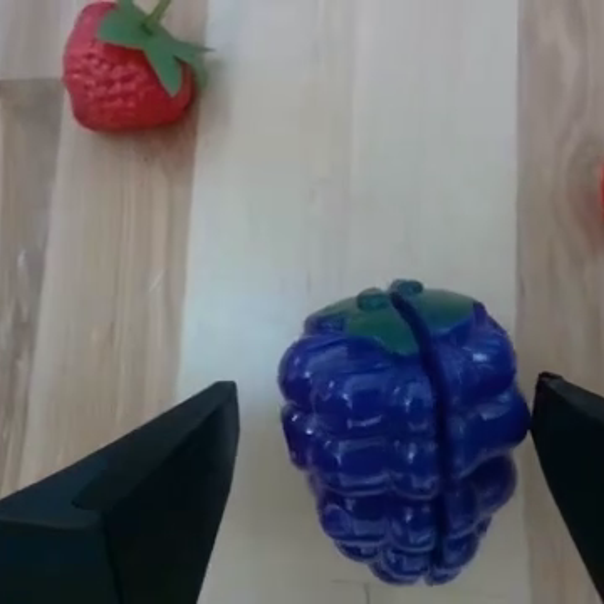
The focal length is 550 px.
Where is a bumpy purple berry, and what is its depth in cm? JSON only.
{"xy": [401, 430], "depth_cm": 9.1}
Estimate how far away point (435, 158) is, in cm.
14.3
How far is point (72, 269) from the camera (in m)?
0.155
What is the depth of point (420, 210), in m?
0.142
